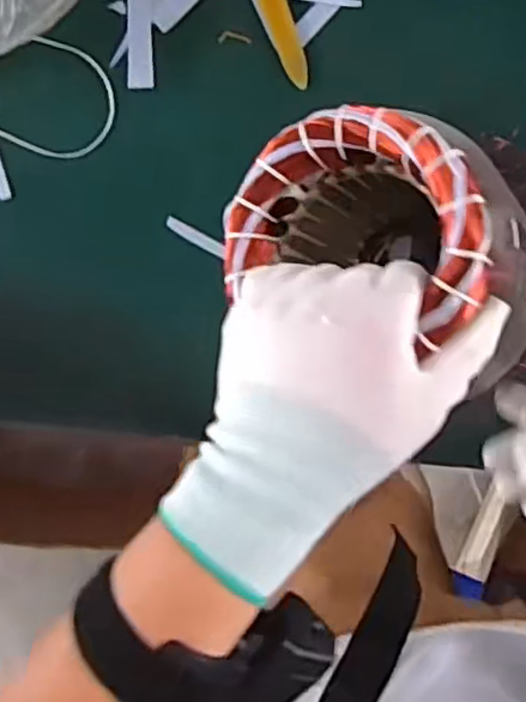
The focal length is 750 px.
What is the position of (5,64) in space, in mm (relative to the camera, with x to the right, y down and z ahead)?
(-188, -211, 546)

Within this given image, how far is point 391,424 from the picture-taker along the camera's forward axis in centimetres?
31.9

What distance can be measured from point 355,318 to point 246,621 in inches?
5.10

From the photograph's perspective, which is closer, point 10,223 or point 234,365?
point 234,365

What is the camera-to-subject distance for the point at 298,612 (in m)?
0.36

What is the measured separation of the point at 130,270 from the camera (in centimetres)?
57.1

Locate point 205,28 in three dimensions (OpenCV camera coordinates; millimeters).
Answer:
(-42, -228, 509)

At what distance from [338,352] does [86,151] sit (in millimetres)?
331

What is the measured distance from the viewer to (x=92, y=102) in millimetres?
540

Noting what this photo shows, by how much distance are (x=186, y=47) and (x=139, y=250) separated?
0.500 feet

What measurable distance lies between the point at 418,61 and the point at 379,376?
27.3 cm

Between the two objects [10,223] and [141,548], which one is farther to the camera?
[10,223]

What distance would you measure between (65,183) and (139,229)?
65 mm

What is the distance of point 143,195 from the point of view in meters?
0.56

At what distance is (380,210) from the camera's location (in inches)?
18.54

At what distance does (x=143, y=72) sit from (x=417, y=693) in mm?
430

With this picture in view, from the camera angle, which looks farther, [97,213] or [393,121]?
[97,213]

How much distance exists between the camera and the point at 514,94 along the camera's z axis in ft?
1.52

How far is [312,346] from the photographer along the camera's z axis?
308mm

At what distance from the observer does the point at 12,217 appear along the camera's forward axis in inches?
22.93

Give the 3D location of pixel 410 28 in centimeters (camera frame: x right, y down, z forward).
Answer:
(9.9, -21.9, 47.4)
